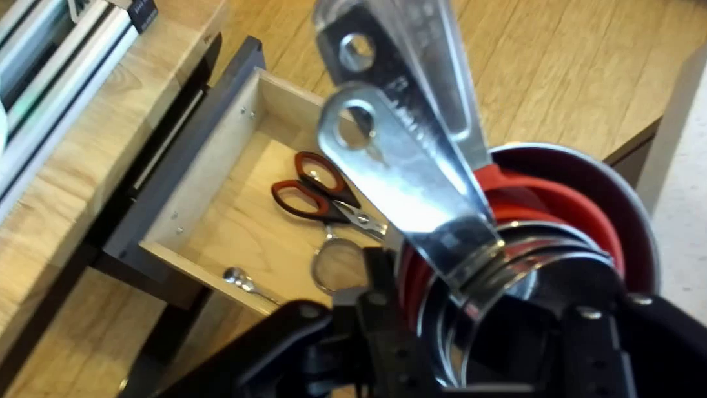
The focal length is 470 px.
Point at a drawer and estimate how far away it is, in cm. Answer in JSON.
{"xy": [204, 225], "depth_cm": 63.9}
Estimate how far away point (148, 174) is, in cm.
55.1
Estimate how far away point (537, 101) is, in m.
1.351
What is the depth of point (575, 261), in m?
0.125
